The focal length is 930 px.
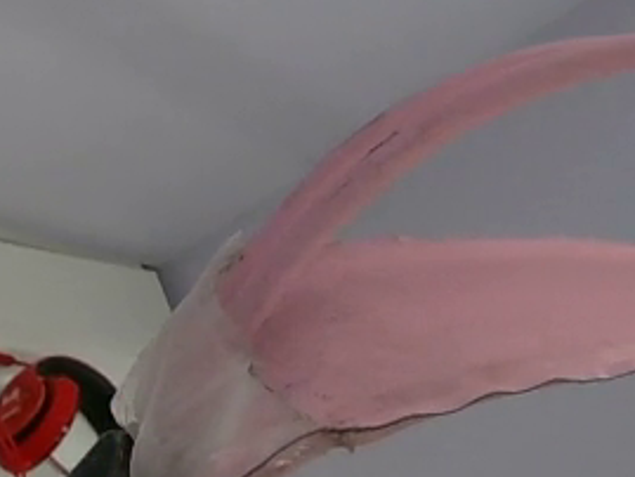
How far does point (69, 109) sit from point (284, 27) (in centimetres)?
18.7

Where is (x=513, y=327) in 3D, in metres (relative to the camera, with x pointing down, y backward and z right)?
(0.012, -0.124, 0.025)

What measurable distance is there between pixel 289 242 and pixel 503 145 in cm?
85.9

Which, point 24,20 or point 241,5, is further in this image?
point 241,5

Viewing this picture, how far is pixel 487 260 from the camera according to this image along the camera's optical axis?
13.7 cm

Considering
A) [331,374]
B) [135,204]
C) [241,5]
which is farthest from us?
[135,204]

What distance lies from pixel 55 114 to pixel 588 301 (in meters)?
0.666

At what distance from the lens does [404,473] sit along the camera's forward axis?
962 mm

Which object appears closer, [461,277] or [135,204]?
[461,277]

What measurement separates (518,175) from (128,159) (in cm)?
38.4

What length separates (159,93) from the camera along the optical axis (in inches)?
30.83

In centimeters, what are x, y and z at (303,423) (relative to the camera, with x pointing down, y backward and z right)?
(2.2, -10.8, -0.2)

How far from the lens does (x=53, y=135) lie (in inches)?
30.12

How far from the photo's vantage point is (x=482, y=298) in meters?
0.129

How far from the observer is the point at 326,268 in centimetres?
13.4

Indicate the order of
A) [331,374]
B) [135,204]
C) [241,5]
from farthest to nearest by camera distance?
[135,204] > [241,5] > [331,374]

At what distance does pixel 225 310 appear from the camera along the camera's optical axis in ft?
0.404

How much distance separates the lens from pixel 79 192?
86.9 cm

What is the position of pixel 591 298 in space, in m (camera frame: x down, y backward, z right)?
(0.009, -0.131, 0.037)

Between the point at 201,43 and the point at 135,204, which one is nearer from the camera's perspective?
the point at 201,43

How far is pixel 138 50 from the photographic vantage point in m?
0.717

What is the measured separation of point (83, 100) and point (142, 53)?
0.207ft
